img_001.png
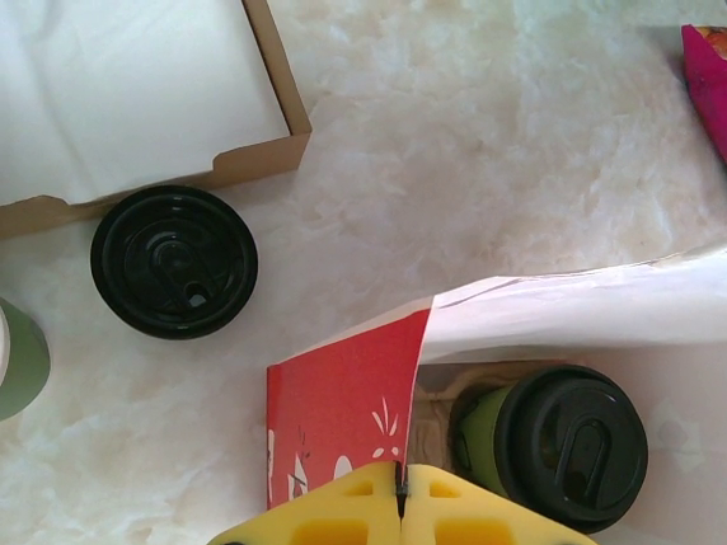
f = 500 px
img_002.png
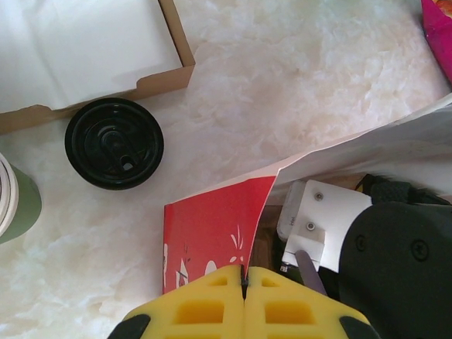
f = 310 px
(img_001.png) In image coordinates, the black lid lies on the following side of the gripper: left.
